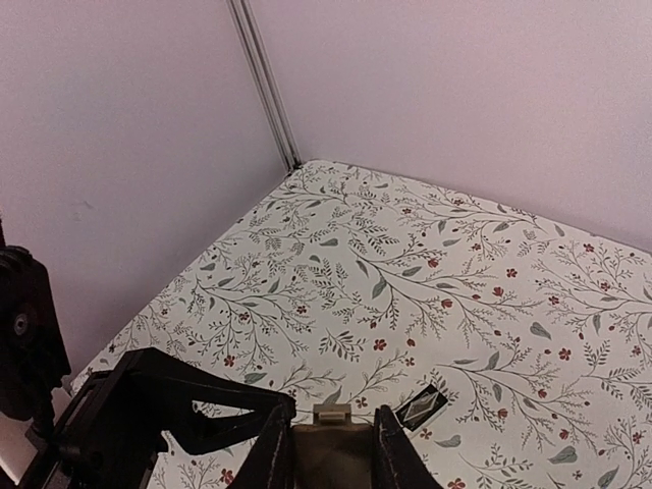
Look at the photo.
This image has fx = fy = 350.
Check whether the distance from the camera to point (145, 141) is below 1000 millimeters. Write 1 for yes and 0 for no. 1
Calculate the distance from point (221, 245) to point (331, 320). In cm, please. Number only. 29.0
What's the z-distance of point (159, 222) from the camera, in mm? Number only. 608
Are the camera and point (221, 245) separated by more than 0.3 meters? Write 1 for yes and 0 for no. 1
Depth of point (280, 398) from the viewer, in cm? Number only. 14.0
